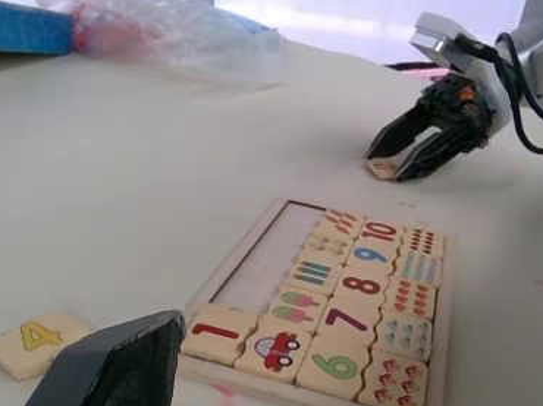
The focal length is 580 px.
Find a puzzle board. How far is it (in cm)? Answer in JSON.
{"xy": [320, 318], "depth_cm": 29.1}
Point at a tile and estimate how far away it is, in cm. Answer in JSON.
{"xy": [27, 348], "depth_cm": 24.0}
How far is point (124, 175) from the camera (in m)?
0.401
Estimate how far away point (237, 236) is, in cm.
35.3
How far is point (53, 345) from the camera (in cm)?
24.4
